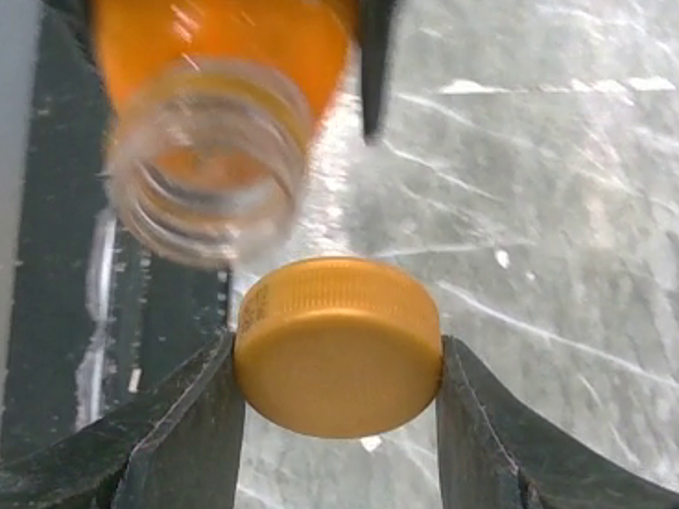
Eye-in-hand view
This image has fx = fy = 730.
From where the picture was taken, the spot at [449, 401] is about twelve centimetres away.
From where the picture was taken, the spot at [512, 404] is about ten centimetres away.
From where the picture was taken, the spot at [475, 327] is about thirty-four centimetres away.
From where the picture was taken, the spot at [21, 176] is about forty centimetres away.
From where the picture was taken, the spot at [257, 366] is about thirteen centimetres away.
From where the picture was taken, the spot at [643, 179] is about thirty-four centimetres away.
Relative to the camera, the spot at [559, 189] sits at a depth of thirty-four centimetres.
